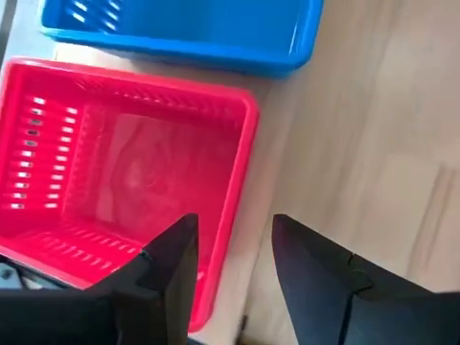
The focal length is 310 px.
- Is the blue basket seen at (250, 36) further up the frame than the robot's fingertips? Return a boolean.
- true
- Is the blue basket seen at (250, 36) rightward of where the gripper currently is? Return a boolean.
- true
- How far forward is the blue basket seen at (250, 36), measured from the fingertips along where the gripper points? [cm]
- 15.5 centimeters
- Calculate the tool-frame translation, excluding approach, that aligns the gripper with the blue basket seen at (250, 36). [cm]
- right by 1.7 centimeters, up by 7.4 centimeters
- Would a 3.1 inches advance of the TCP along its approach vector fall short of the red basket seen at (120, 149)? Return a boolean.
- true
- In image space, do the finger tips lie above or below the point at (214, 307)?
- above
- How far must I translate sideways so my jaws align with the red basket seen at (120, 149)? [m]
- left by 0.093 meters
